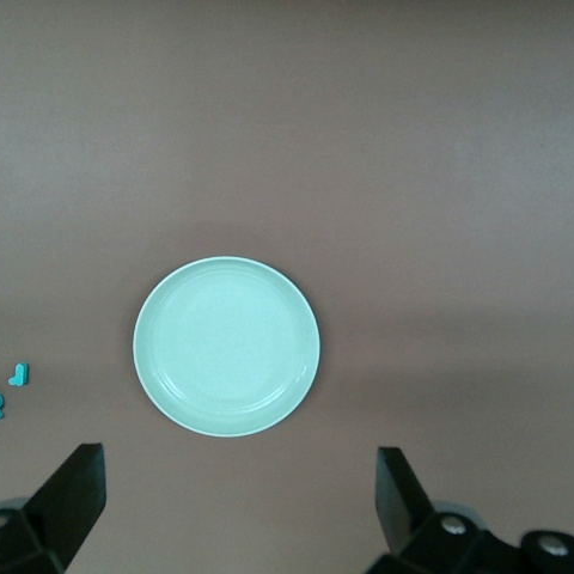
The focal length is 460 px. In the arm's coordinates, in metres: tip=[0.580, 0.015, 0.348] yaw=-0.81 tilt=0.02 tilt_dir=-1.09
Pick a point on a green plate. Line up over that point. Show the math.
Green plate: at (226, 344)
Spot straight below the gripper: (257, 305)
Error right in the image ≈ -0.035 m
Error up in the image ≈ -0.044 m
Image right, in the arm's axes = (cos(yaw), sin(yaw)) = (cos(-0.81), sin(-0.81)) = (0.689, -0.724)
Image up, in the arm's axes = (-sin(yaw), cos(yaw)) = (0.724, 0.689)
Move = error right · image right + error up · image up = -0.035 · (0.689, -0.724) + (-0.044) · (0.724, 0.689) = (-0.056, -0.005) m
New position = tip + move = (0.580, 0.015) + (-0.056, -0.005) = (0.524, 0.010) m
Distance to move = √((-0.056)² + (-0.005)²) = 0.056 m
Lined up before moving (within 0.02 m)? 0.056 ≥ 0.02, so no
